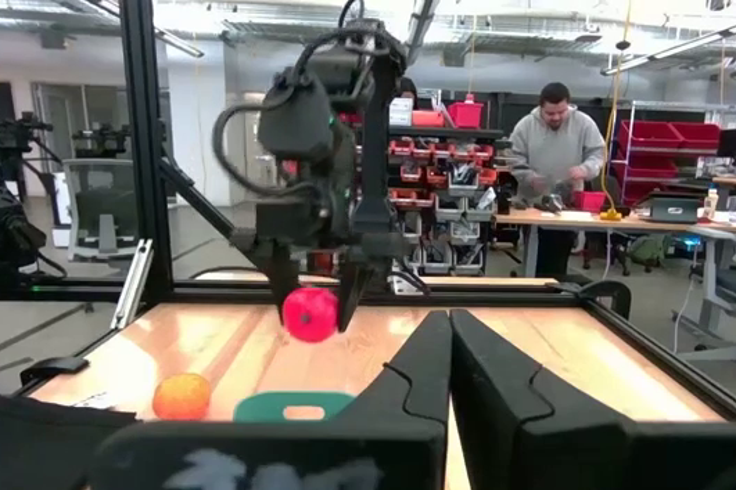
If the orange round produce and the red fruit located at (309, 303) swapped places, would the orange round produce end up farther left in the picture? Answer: no
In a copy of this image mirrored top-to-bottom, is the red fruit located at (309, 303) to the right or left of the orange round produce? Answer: right
